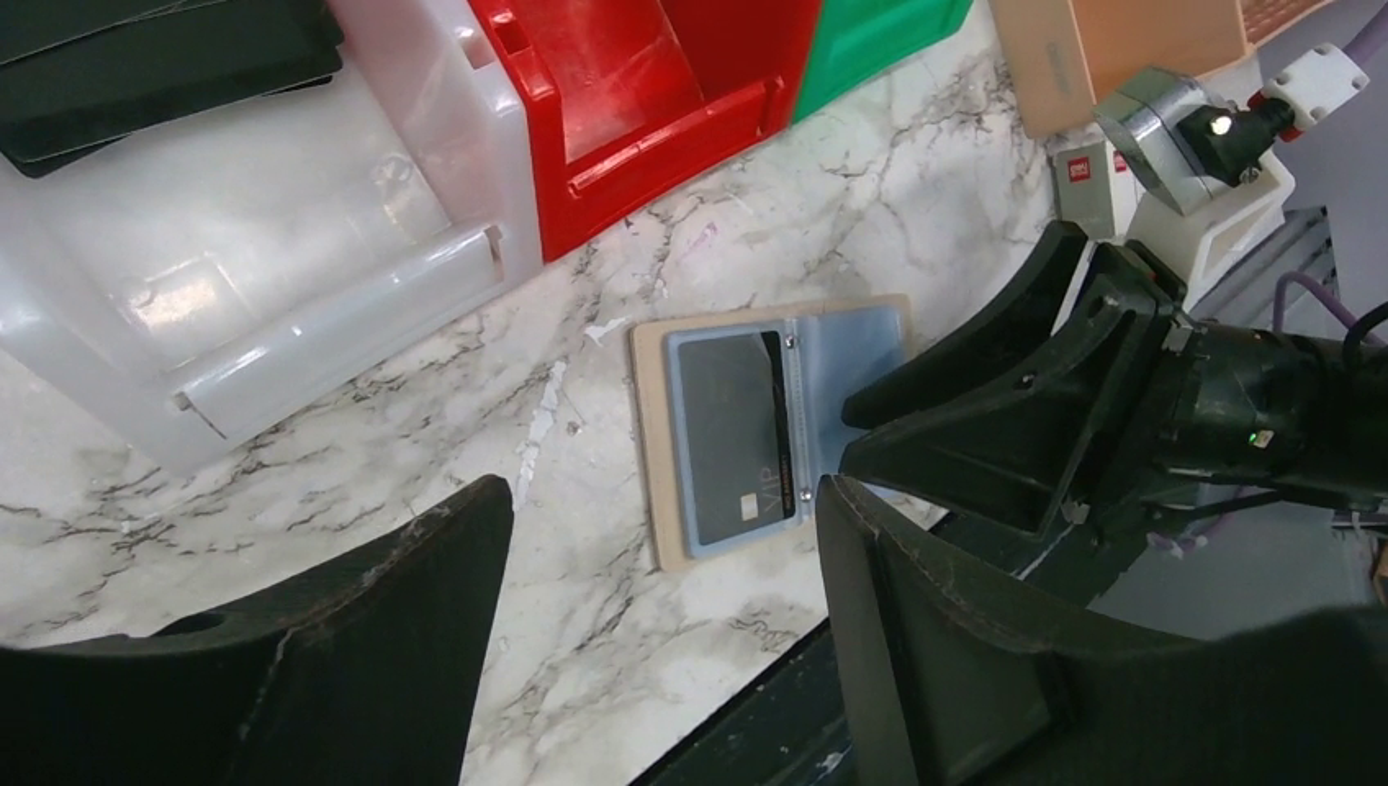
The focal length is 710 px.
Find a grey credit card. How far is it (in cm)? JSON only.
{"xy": [739, 495], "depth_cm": 30.7}
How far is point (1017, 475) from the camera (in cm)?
27.2
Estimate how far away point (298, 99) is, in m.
0.220
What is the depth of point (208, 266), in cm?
21.1
